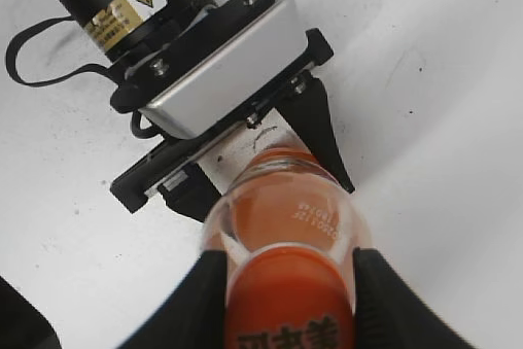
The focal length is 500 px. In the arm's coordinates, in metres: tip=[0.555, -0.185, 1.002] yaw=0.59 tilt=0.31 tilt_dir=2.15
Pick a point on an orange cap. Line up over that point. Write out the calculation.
Orange cap: at (289, 320)
Going straight down, the gripper lands at: (292, 292)
Gap right in the image ≈ -0.001 m
Gap up in the image ≈ -0.001 m
Image right, in the arm's axes = (cos(yaw), sin(yaw)) = (cos(0.59), sin(0.59)) = (0.831, 0.556)
Image up, in the arm's axes = (-sin(yaw), cos(yaw)) = (-0.556, 0.831)
Move = gap right × image right + gap up × image up = -0.001 × (0.831, 0.556) + (-0.001) × (-0.556, 0.831) = (0.000, -0.001) m
New position = tip + move = (0.555, -0.185) + (0.000, -0.001) = (0.555, -0.186) m
Length of the move = √(0.000² + (-0.001)²) = 0.001 m
Lined up before the move (within 0.02 m)? 0.001 < 0.02, so yes
